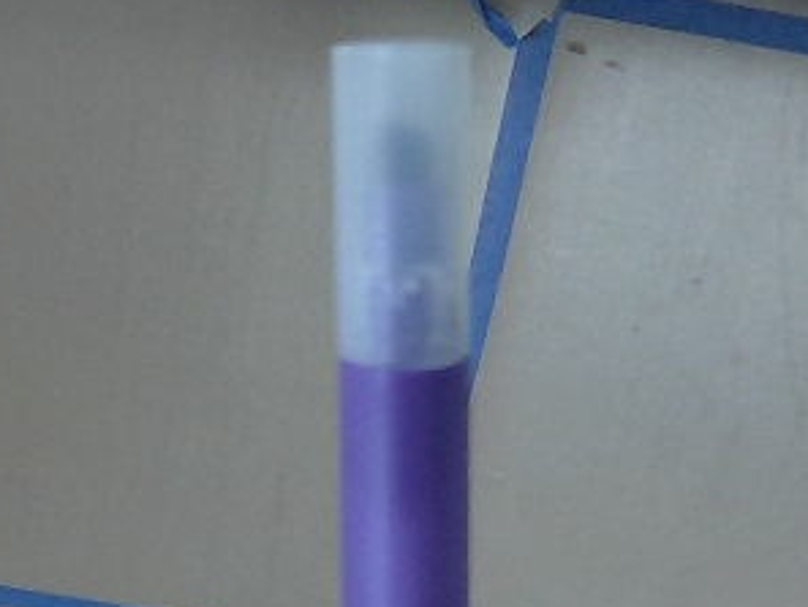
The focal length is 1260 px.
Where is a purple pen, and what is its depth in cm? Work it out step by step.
Pixel: (404, 91)
Edge pixels: (344, 504), (466, 504)
Size in pixels = 466 - 344 = 122 px
Physical size: about 1.5 cm
Distance from the camera = focal length * physical size / size in pixels = 1260 * 1.5 / 122 = 15.5 cm
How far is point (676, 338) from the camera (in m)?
0.393
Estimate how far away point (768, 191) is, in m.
0.371
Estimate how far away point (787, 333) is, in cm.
39.0
